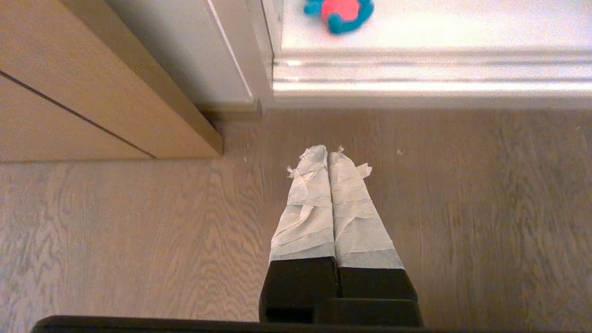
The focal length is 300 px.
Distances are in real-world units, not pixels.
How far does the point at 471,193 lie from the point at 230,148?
0.533 meters

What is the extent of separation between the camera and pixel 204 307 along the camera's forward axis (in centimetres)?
60.6

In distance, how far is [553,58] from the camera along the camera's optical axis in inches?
24.35

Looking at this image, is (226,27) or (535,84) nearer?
(226,27)

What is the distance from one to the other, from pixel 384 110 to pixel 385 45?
0.139 metres

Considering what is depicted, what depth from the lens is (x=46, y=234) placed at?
66.0 centimetres

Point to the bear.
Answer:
[340,10]

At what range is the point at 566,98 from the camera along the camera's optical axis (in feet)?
2.067

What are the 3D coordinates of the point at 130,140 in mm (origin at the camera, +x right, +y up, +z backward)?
(-307, 56, -552)

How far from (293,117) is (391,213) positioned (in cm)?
30.4

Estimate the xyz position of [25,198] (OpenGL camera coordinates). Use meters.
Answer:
(-0.622, -0.064, -0.683)

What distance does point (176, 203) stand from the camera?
2.165ft

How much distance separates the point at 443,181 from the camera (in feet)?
2.100

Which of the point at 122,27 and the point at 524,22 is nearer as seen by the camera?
the point at 122,27

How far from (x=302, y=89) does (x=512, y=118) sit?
476 mm

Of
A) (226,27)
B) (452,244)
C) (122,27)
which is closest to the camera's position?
(122,27)

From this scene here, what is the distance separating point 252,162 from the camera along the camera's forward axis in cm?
67.3

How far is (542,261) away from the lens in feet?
1.939
